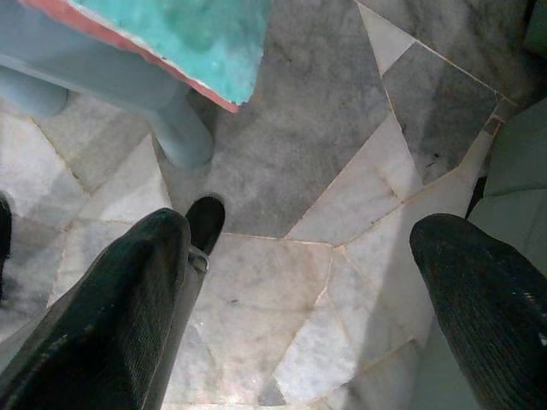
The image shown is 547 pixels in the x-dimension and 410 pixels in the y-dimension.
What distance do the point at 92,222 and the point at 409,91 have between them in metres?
0.67

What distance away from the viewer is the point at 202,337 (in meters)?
0.66

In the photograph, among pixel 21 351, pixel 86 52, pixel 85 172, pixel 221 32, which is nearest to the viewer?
pixel 21 351

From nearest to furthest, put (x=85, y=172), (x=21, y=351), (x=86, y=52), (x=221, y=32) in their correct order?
(x=21, y=351) < (x=221, y=32) < (x=86, y=52) < (x=85, y=172)

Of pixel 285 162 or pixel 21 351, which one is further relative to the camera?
pixel 285 162

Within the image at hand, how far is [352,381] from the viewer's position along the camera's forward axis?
0.70 metres

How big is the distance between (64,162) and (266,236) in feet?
1.28

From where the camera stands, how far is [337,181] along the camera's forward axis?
696mm

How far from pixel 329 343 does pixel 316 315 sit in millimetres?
64

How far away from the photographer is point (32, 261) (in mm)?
619

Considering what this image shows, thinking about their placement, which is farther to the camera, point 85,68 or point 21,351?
point 85,68

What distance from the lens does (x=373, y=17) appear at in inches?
27.90

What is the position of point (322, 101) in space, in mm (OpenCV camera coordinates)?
(99, -206, 692)

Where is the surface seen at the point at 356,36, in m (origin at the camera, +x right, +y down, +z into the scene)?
(0.170, -0.342, 0.703)

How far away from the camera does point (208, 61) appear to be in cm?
23.5

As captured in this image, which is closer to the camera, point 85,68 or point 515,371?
point 515,371

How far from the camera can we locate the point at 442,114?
0.73m

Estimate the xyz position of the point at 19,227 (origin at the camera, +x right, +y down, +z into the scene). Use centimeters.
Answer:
(-44.9, 4.0, 61.6)

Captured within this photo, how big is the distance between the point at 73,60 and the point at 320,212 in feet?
1.58

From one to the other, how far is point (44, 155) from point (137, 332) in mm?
682

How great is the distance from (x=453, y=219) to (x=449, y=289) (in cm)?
1.9

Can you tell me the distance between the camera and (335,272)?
0.70m

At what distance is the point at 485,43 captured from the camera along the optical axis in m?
0.75
